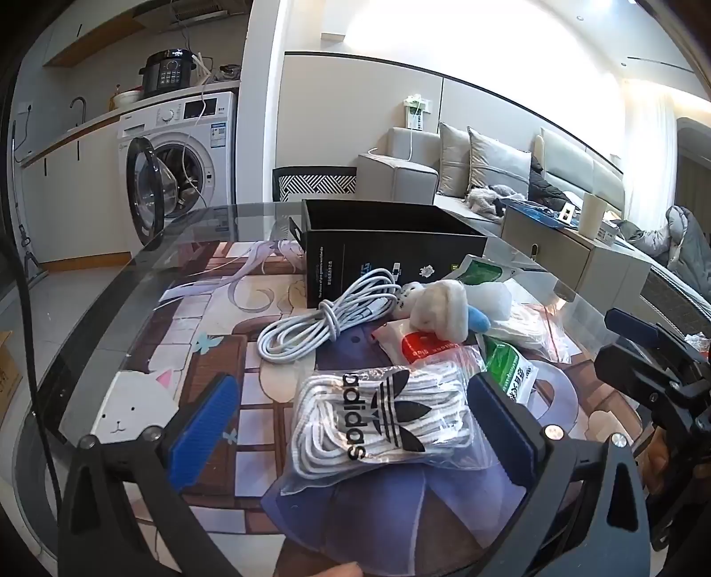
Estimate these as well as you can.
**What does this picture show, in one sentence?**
It shows a gripper's view of a cluttered table with cables, packets and a black box in a bright home.

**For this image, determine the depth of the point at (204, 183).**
999 mm

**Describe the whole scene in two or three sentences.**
A glass table with a colourful printed surface holds a black open box, bundled white cables, a soft toy and several small packets, with dark gripper jaws in the foreground. Behind it on the left is a kitchen area with a front-loading washing machine whose door is open. On the right is a bright living space with a sofa, cushions and a cabinet.

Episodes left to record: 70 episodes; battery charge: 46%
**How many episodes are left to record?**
70 episodes

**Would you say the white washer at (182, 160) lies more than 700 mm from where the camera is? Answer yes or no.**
yes

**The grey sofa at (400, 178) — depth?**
956 mm

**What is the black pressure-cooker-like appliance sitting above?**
It is on the counter above the washing machine.

